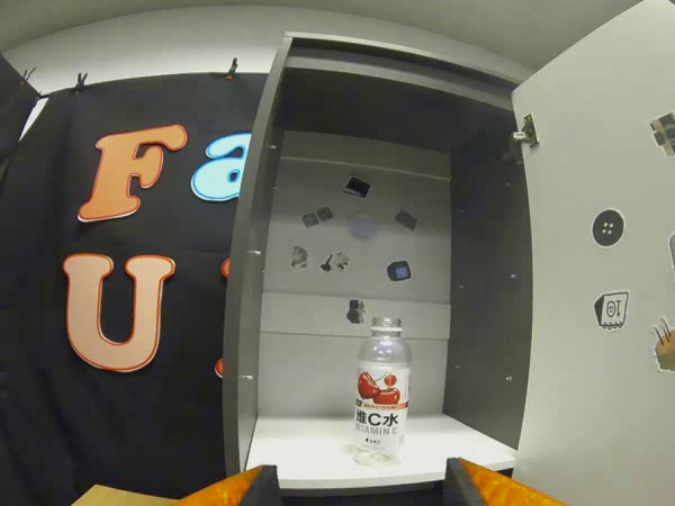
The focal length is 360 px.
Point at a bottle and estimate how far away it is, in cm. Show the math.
Pixel: (383, 377)
Edge pixels: (355, 390), (409, 392)
Apparent size = sqrt((409 - 355)^2 + (392 - 390)^2) = 54 px
Actual size: about 6.3 cm
Depth = focal length * actual size / apparent size = 360 * 6.3 / 54 = 42.0 cm
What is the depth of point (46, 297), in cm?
66.5
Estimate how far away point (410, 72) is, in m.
0.42
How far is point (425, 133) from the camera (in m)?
0.61
